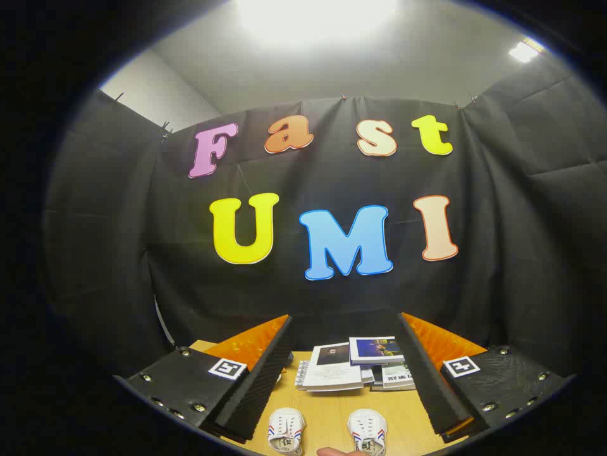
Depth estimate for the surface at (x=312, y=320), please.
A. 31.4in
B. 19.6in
A
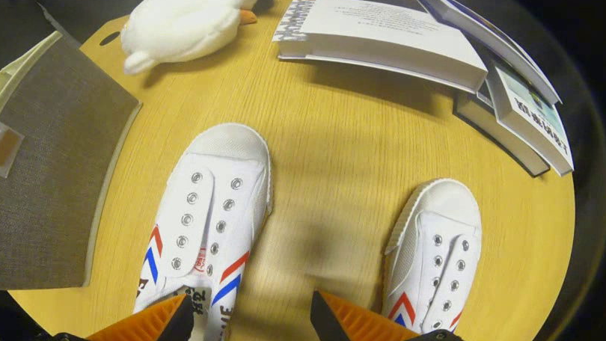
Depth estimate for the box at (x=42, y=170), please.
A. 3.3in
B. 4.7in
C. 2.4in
B
